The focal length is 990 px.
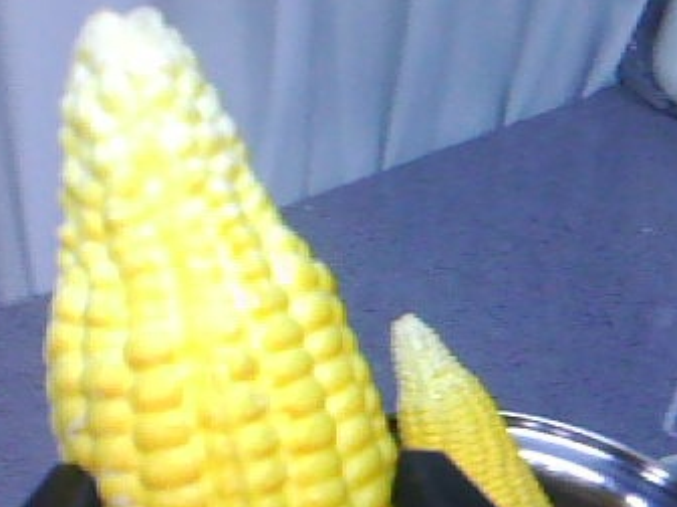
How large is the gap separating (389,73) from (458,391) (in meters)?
0.549

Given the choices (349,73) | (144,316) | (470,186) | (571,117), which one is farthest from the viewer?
(571,117)

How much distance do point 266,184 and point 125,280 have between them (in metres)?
0.657

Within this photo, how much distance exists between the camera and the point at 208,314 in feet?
0.326

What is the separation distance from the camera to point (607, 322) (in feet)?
2.327

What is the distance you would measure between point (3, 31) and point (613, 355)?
43.8cm

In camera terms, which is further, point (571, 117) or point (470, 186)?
point (571, 117)

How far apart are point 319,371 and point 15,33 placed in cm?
51.7

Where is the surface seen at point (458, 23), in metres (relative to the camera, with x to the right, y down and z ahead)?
(0.093, -0.181, 0.803)

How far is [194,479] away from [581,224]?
0.729m

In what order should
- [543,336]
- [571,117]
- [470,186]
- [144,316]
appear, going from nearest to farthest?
[144,316] < [543,336] < [470,186] < [571,117]

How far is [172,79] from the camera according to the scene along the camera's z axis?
10.0 cm

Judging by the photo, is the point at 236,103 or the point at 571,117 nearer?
the point at 236,103

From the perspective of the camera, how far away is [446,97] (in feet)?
2.766

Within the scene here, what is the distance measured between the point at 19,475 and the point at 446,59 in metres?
0.466

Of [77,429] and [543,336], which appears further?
[543,336]

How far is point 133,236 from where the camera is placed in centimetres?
10.3

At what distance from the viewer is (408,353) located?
0.316 metres

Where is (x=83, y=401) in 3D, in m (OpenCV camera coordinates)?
(-0.027, 0.016, 0.103)

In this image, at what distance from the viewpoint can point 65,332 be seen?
10.8 centimetres

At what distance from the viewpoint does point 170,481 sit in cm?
9.4

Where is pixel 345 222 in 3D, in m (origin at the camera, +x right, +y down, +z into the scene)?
(0.005, -0.024, 0.776)

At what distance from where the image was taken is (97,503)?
0.102 meters
